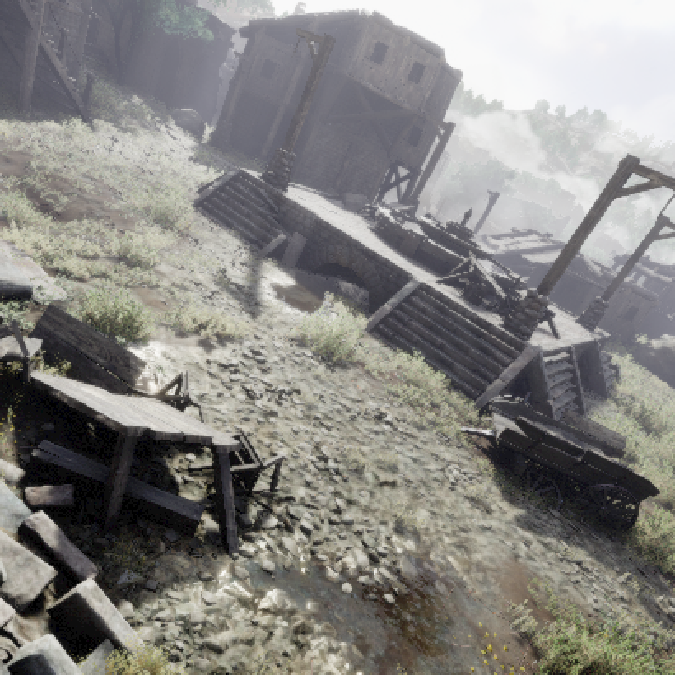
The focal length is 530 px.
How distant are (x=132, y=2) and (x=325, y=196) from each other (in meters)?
21.0

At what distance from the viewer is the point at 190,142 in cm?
2917

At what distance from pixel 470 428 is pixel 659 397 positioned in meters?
17.5

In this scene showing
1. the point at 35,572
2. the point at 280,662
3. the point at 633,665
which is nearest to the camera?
the point at 35,572

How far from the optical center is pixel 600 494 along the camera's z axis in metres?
10.6

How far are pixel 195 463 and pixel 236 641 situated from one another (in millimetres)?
2472

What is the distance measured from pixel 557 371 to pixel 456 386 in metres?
3.42

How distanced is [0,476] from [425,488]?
6.16m

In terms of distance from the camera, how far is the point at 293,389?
960 centimetres

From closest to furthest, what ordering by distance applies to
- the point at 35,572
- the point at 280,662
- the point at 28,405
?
the point at 35,572 → the point at 280,662 → the point at 28,405

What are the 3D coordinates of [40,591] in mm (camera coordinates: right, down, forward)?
(-2318, 1982, 3733)

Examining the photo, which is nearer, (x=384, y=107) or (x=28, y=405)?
(x=28, y=405)

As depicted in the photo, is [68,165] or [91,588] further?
[68,165]

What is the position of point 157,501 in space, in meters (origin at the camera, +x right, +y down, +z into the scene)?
(-1.93, 1.75, 5.32)

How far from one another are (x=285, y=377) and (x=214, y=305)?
8.91ft

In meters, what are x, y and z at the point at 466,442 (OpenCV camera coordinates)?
(2.65, 2.22, 11.00)

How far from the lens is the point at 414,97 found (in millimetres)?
31762

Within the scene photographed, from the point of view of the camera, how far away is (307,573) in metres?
5.70

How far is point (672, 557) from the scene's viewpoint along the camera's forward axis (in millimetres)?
10514

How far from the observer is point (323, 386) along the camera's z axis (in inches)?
405

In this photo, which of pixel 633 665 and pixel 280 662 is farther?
pixel 633 665

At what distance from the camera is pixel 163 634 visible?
4233mm

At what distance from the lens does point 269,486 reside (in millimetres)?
6672
